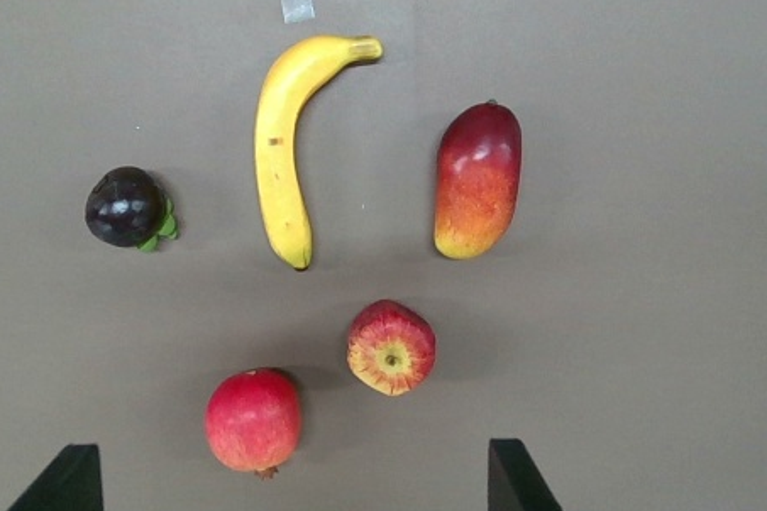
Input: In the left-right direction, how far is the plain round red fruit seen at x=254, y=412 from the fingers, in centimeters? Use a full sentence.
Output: To line the gripper up with the plain round red fruit seen at x=254, y=412, it needs to move 5.6 cm left.
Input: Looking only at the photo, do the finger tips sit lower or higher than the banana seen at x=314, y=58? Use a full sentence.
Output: In the photo, the finger tips appear lower than the banana seen at x=314, y=58.
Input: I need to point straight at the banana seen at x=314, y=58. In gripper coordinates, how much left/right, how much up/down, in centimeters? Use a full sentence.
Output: The in-plane displacement from the gripper axis to the banana seen at x=314, y=58 amounts to 1.0 cm left and 14.6 cm up.
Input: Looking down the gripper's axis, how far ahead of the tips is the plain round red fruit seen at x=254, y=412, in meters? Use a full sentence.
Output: The forward offset of the plain round red fruit seen at x=254, y=412 from the gripper's fingertips along the approach axis is 0.329 m.
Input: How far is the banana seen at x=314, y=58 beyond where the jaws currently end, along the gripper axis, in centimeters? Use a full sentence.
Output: Measured along the approach axis, the fingertips are short of the banana seen at x=314, y=58 by 34.2 cm.
